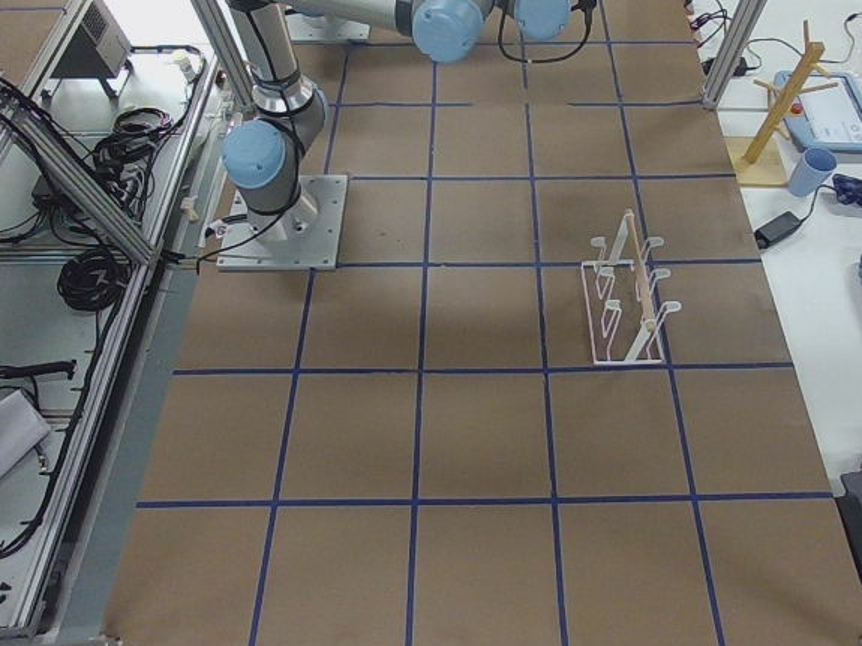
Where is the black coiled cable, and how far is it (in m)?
(89, 281), 1.995 m
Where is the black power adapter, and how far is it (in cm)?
(771, 233), 128.4 cm
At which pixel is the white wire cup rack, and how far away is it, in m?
(625, 315), 1.109 m
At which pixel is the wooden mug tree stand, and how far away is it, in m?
(760, 161), 1.399 m
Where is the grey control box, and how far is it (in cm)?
(102, 45), 219.9 cm
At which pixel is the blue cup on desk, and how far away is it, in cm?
(816, 164), 131.1 cm
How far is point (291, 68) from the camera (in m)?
1.02
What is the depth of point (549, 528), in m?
0.92
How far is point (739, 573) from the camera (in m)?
0.89
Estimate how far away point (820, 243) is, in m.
1.29
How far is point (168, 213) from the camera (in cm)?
210.9
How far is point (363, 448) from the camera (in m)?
0.99
